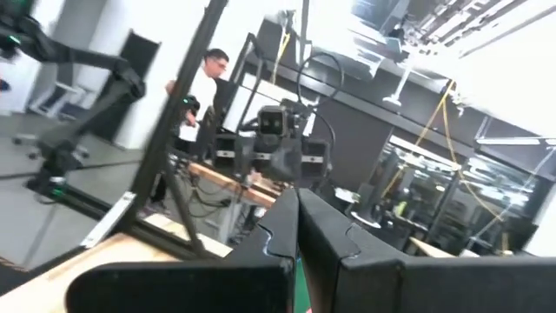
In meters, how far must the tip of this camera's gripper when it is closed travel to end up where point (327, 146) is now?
0.340

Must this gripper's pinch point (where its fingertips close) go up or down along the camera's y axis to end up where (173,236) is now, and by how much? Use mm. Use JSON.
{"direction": "down", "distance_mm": 206}

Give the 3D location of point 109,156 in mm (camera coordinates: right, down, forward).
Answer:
(-1957, 31, 3298)

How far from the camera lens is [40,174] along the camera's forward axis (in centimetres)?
71.0

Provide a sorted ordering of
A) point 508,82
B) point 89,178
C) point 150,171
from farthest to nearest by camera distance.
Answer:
point 508,82
point 89,178
point 150,171

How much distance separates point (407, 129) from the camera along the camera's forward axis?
12.863 feet

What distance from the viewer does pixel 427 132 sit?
387.9cm

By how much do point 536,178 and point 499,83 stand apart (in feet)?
4.602

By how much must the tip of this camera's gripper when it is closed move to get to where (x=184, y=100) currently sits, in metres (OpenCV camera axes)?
(-0.250, -0.158, 0.625)

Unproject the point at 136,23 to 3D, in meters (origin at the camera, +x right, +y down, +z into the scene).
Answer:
(-1.854, -1.727, 3.718)

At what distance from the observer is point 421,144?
12.682ft

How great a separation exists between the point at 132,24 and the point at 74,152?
373.0 centimetres

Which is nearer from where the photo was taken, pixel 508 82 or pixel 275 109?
pixel 275 109

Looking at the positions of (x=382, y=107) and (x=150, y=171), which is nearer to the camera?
(x=150, y=171)

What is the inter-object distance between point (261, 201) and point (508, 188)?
363.7 cm

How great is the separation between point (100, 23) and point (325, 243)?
4673mm

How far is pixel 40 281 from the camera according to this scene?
479 millimetres

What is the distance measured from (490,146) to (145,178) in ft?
14.619

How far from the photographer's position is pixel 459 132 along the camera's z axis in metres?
3.848

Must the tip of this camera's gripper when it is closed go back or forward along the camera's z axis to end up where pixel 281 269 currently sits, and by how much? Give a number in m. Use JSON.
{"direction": "back", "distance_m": 0.074}

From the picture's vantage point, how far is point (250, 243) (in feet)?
0.217

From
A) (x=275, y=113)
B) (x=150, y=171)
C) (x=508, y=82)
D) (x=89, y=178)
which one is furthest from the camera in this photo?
(x=508, y=82)

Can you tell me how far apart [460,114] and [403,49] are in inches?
54.85

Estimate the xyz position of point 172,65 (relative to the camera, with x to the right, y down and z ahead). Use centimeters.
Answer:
(-135.9, -115.4, 367.3)

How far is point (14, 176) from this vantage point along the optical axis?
6.861ft

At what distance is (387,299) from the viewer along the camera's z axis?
0.040 m

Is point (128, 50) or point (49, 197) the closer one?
point (49, 197)
